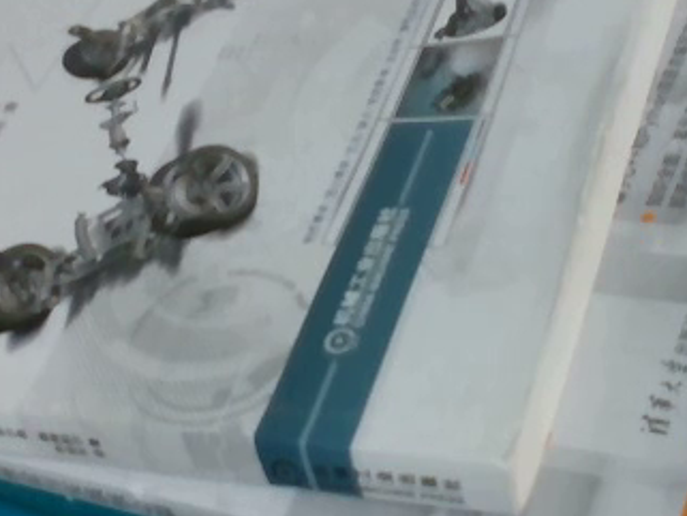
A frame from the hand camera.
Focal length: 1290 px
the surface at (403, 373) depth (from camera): 25 centimetres.
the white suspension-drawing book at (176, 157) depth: 32 centimetres.
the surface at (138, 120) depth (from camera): 34 centimetres.
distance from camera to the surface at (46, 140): 34 centimetres.
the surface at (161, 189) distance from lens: 31 centimetres.
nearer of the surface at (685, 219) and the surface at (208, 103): The surface at (685, 219).
